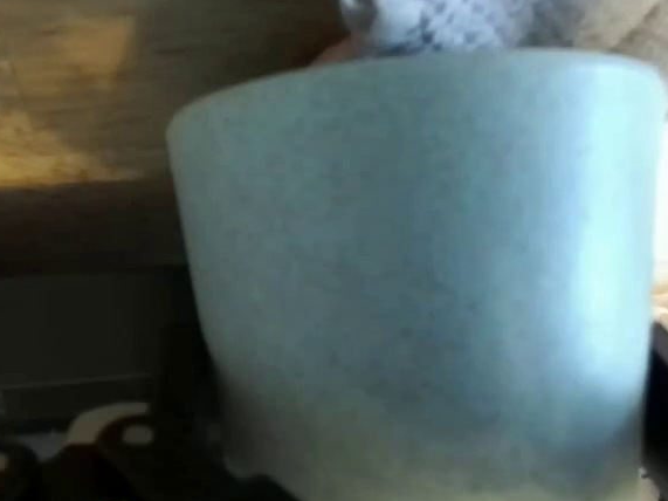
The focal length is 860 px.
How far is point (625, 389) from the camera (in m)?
0.13
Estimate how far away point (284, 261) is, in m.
0.12
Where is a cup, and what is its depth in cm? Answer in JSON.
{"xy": [425, 255], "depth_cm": 11.6}
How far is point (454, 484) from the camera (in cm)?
12.5
